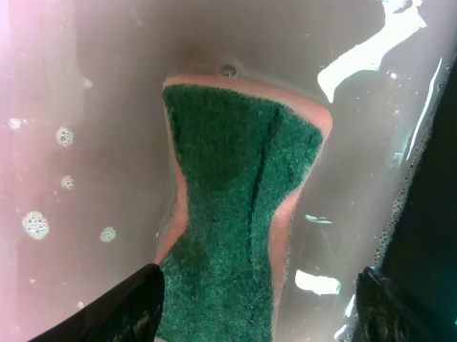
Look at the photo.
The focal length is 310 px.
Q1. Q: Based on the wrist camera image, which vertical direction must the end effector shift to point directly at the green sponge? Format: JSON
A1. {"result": "up"}

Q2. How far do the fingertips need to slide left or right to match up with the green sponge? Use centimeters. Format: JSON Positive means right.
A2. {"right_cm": -0.3}

